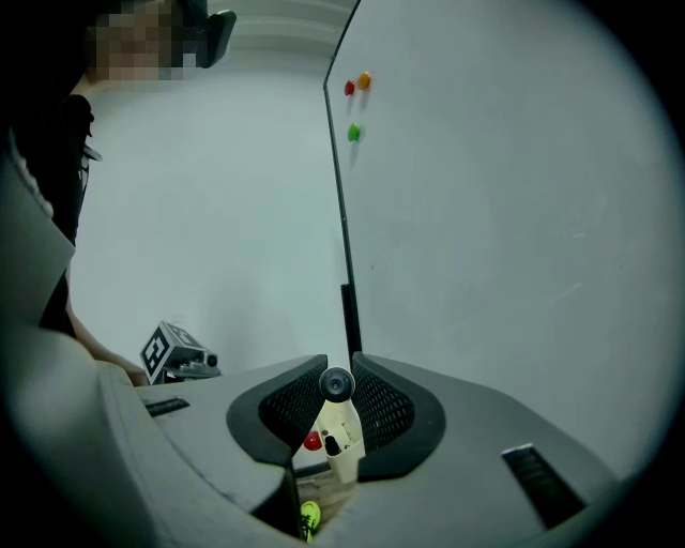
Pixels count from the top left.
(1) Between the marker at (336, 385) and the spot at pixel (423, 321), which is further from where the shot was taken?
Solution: spot at pixel (423, 321)
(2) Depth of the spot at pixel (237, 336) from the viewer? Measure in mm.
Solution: 571
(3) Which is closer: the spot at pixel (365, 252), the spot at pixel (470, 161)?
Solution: spot at pixel (470, 161)
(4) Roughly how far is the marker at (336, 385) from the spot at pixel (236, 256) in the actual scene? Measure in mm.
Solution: 688
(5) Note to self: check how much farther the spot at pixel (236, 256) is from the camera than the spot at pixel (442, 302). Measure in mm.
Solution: 487
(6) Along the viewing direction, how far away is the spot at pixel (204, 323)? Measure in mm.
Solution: 526
